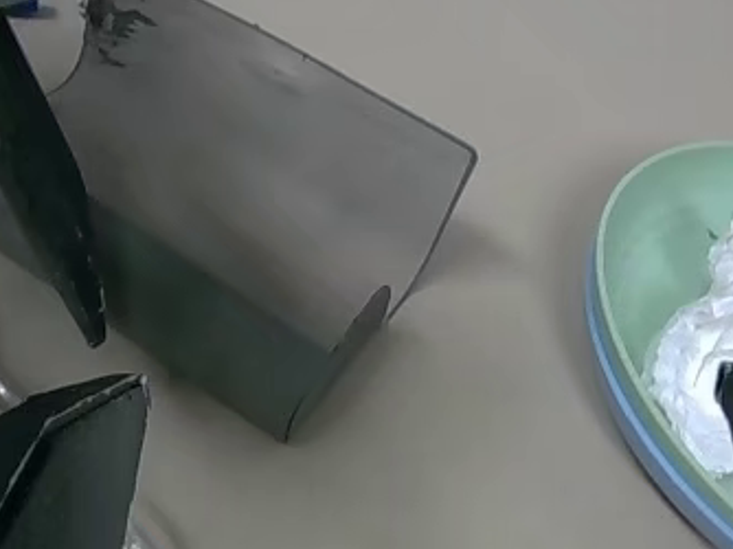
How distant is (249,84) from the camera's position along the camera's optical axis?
0.855 ft

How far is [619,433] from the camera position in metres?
0.259

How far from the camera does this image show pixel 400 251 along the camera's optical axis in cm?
26.0

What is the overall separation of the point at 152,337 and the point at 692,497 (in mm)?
152

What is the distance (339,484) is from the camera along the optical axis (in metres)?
0.226

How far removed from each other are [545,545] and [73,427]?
0.589 ft

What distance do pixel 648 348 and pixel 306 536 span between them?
0.129 m

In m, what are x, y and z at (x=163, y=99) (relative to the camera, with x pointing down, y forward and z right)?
(-0.052, 0.260, -0.061)

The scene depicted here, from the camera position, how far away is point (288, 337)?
23.0 cm

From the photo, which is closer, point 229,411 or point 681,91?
point 229,411

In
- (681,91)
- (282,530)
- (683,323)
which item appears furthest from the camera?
(681,91)

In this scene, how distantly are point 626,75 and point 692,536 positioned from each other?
0.211m

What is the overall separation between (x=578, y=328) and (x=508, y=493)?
6.5 centimetres

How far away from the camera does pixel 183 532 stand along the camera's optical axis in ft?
0.682

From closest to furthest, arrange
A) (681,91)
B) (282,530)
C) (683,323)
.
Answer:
(282,530)
(683,323)
(681,91)

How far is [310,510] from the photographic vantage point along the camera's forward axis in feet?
0.721

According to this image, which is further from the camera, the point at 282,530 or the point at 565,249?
the point at 565,249

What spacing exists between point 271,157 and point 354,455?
0.091 metres

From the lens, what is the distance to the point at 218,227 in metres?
0.246

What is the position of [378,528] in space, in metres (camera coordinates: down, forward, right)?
(0.066, 0.222, 0.003)

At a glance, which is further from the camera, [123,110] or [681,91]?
[681,91]

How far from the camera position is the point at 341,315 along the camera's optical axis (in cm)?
24.4

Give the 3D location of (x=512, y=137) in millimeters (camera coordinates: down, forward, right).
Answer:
(-51, 330, 55)
